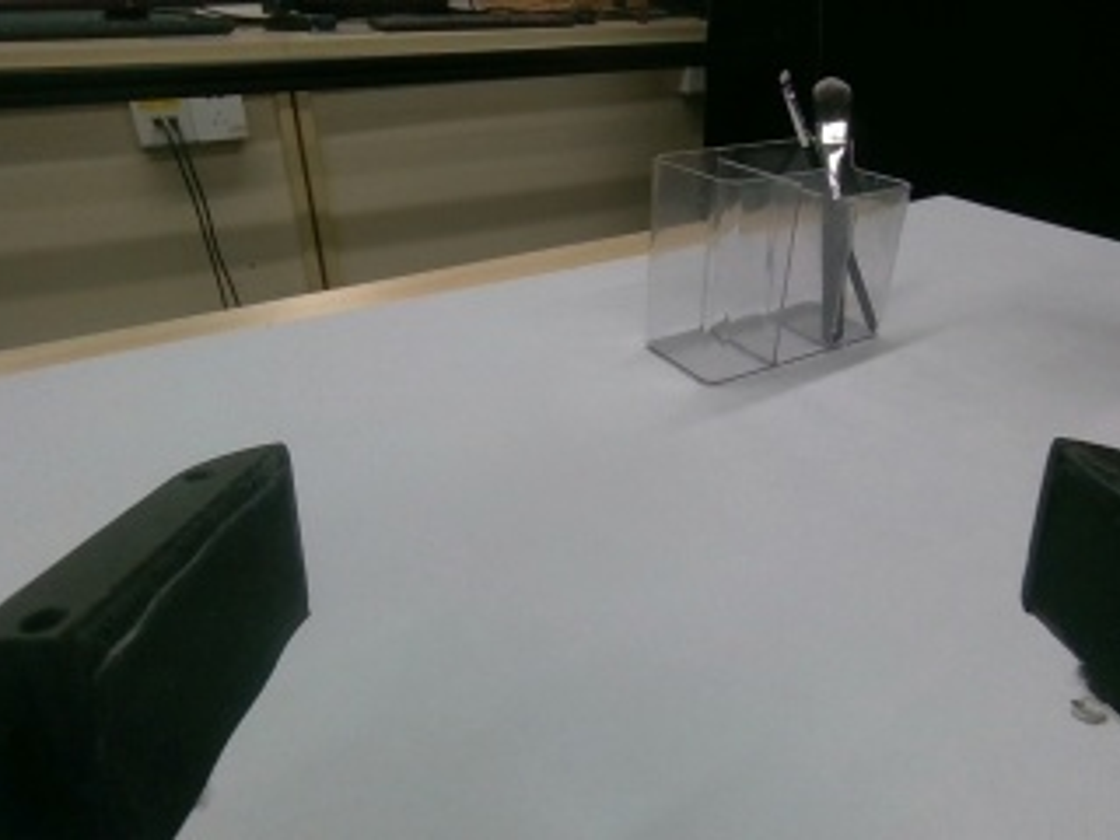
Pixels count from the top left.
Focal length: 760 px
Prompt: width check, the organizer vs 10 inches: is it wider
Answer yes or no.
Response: No

